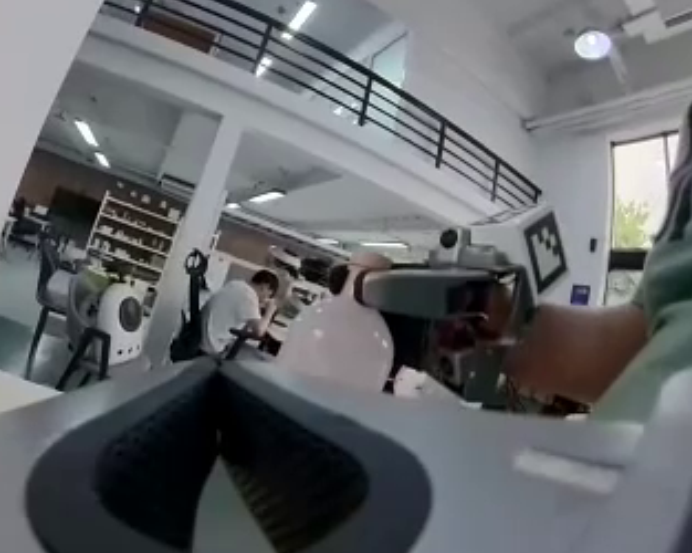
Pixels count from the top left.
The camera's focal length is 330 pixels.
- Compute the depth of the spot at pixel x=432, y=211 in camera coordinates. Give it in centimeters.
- The camera is 436.3 centimeters from the spot at pixel x=432, y=211.
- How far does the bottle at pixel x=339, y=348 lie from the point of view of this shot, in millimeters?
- Approximately 237 millimeters.
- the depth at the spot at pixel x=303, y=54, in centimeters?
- Looks like 328.5 centimeters.
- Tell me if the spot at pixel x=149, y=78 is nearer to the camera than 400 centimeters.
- yes
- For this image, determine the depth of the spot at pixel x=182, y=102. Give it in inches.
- Its depth is about 98.5 inches.
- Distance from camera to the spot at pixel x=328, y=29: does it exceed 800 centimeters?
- no
